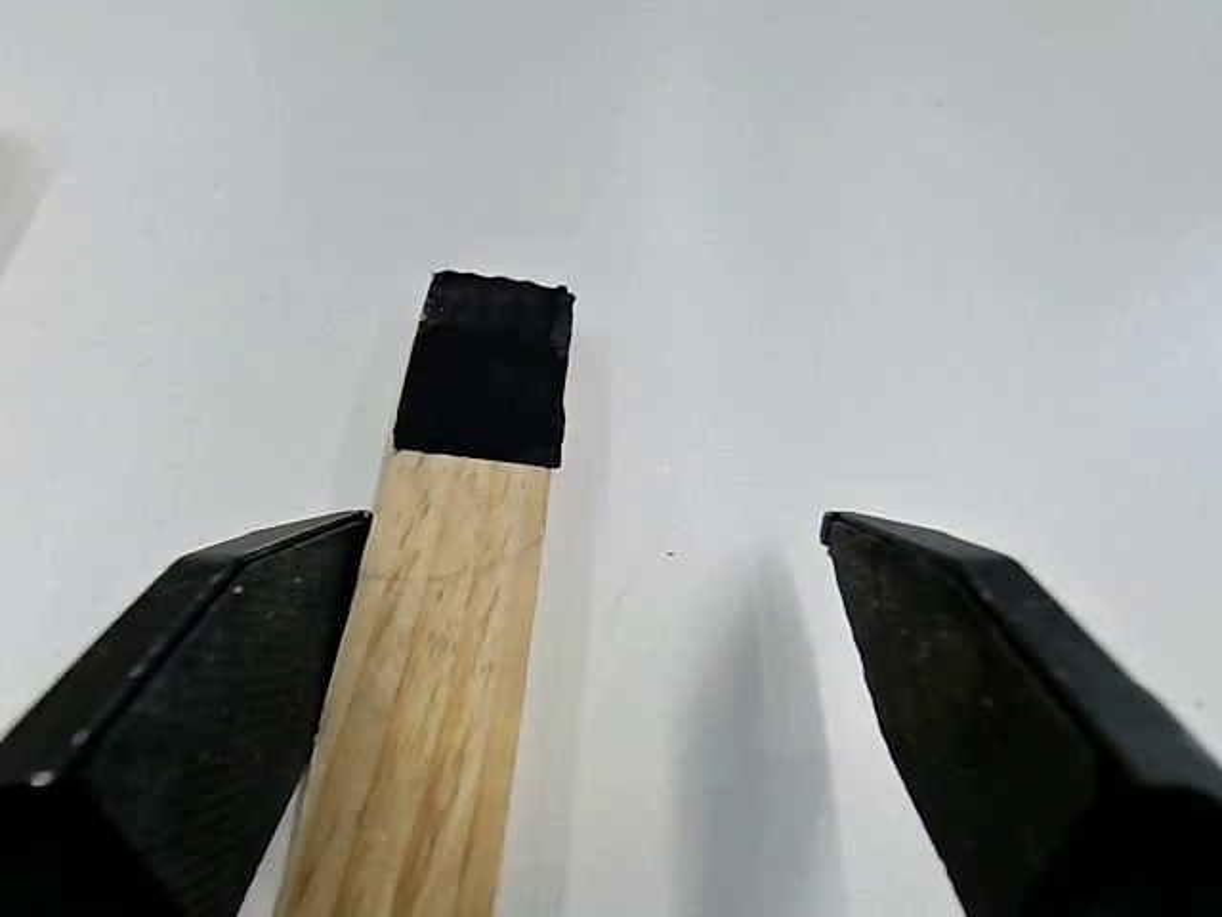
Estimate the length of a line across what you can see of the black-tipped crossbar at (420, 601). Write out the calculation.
Actual size ≈ 2.6 cm
Edges: (357, 588), (531, 625)
Size in the image = √((531 − 357)² + (625 − 588)²) = 178 px
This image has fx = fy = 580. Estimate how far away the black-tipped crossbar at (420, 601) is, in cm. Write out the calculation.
Depth = focal length × actual size ÷ size in the image = 580 × 2.6 ÷ 178 = 8.5 cm
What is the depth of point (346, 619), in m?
0.088
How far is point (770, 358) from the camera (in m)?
0.133
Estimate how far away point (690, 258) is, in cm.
14.0
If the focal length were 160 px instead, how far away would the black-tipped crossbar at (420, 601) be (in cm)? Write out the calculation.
Depth = focal length × actual size ÷ size in the image = 160 × 2.6 ÷ 178 = 2.3 cm
